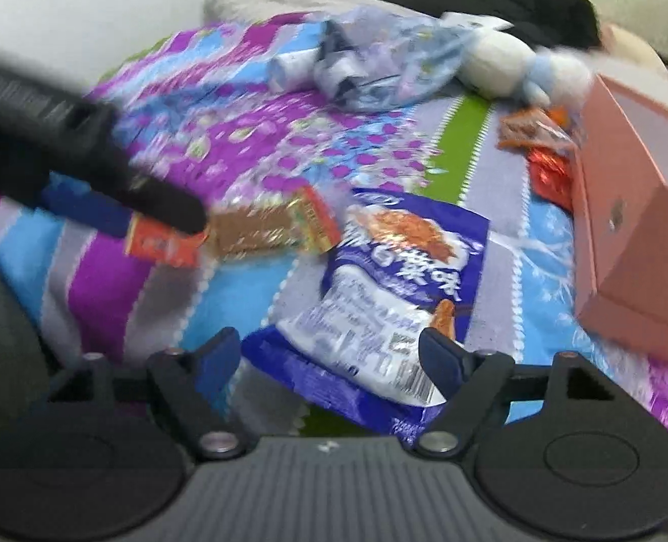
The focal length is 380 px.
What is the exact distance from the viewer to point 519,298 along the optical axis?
0.237 m

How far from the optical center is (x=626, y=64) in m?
0.657

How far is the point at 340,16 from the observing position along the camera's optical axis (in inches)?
15.78

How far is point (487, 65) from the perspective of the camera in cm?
42.6

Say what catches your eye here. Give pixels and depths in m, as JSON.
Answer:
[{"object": "blue packet", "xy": [394, 285], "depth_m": 0.219}]

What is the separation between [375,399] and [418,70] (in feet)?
1.425

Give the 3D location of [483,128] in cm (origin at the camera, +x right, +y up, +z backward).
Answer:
(18.8, 17.6, -41.7)

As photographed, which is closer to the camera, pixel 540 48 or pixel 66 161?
pixel 66 161

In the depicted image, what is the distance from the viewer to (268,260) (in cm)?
24.5

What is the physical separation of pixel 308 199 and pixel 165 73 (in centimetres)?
41.9

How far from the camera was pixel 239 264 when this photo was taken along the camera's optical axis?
0.243 m

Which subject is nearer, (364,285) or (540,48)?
(364,285)

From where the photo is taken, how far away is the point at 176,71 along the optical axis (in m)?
0.502

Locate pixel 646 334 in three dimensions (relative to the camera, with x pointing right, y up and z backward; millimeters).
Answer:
(213, -48, -187)

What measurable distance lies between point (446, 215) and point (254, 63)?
0.404 m

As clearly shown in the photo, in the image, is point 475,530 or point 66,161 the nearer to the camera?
point 475,530

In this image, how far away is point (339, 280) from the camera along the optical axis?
0.694 ft

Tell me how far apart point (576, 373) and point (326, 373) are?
12.8 centimetres
